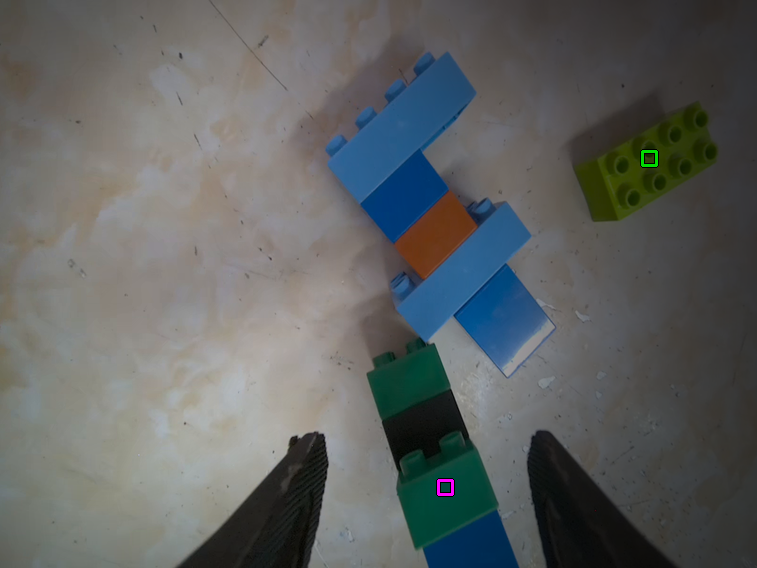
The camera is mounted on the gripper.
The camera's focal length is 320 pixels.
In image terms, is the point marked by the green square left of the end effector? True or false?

false

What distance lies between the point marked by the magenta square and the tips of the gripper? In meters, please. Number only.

0.028

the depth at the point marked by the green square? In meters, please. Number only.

0.155

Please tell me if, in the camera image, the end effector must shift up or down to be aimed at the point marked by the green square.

up

